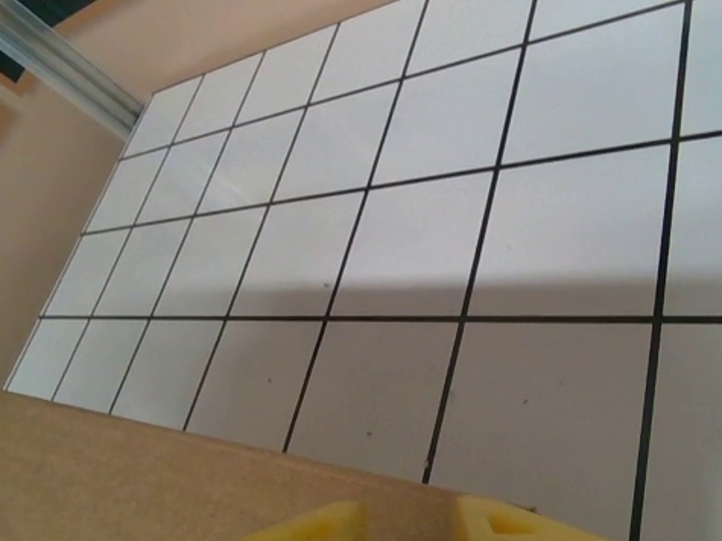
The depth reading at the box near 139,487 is 165 millimetres.
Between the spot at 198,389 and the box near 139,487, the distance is 270 millimetres.
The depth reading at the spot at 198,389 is 428 millimetres.
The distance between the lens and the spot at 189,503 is 150 millimetres.
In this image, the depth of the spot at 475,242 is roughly 344 millimetres.
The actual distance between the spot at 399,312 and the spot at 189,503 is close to 215 millimetres.
